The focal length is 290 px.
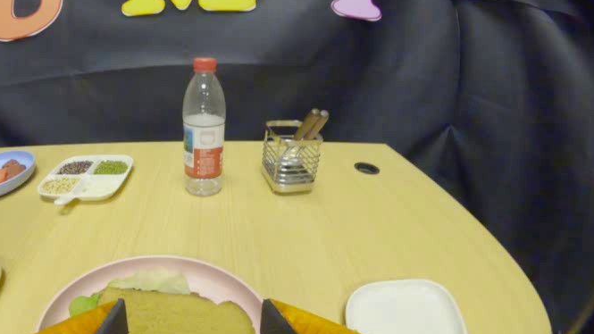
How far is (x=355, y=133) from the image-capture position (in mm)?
952

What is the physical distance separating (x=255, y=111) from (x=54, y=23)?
2.159 ft

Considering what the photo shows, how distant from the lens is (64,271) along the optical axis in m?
0.23

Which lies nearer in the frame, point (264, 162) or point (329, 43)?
point (264, 162)

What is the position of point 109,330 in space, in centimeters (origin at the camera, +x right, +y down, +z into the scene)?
(-7.5, 8.5, 8.6)

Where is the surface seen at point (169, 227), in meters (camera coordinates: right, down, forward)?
(-0.173, 0.097, 0.361)

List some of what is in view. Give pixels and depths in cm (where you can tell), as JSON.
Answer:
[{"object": "white tray", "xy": [406, 314], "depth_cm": 26.7}, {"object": "water bottle", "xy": [204, 128]}, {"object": "divided dish", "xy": [85, 177], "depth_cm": 41.1}, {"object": "wooden table", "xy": [249, 237], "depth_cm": 37.2}]

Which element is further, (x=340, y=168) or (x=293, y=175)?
(x=340, y=168)

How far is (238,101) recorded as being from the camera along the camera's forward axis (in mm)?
778

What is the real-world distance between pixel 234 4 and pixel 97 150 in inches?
22.65

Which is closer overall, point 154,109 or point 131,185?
point 131,185

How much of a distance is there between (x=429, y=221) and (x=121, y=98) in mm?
783

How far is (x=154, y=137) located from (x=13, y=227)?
50.2cm

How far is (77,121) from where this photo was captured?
61.1cm

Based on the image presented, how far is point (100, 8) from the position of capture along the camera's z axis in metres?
0.52

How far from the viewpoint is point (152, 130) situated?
2.333 feet

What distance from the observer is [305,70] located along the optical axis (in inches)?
31.67

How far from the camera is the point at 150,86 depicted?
0.66 meters
